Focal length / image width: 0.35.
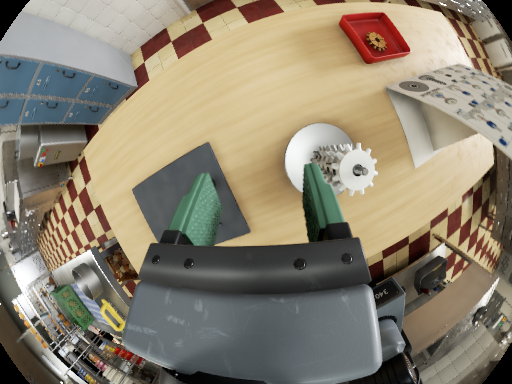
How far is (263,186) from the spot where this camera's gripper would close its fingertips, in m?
0.21

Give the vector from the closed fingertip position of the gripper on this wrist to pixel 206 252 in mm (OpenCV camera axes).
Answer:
(-22, 27, -64)

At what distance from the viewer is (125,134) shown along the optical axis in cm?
34.8

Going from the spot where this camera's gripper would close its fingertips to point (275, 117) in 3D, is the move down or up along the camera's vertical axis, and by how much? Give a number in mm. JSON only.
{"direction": "up", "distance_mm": 134}

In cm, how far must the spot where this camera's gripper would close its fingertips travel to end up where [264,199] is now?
21.5

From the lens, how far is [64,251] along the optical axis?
1913 millimetres

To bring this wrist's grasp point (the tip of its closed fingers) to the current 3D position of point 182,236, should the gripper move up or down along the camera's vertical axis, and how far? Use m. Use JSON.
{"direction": "down", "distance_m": 0.026}

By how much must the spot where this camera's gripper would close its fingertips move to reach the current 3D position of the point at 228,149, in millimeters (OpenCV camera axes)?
(-54, -78, 200)

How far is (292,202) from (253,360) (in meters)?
0.31

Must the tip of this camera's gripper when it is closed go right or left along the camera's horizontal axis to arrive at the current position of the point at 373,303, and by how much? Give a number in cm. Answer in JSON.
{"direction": "right", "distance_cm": 3.7}

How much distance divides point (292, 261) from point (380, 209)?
366 mm

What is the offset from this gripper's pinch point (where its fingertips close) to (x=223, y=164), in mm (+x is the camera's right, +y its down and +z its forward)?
(-65, -50, 207)

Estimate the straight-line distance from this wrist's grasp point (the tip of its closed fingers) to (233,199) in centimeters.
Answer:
21.8

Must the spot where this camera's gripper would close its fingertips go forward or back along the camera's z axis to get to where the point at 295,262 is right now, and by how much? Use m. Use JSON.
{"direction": "back", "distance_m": 0.072}

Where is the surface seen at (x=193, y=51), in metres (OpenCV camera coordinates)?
(-0.136, -0.306, 0.289)

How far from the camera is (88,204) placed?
1474 mm

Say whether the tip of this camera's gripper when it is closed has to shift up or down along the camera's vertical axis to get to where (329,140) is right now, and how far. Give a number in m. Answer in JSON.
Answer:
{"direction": "up", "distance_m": 0.088}

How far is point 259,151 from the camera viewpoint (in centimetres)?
32.6

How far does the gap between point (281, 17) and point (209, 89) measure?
0.23 meters

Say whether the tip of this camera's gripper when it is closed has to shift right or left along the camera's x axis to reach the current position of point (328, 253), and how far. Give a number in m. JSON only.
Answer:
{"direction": "right", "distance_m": 0.025}
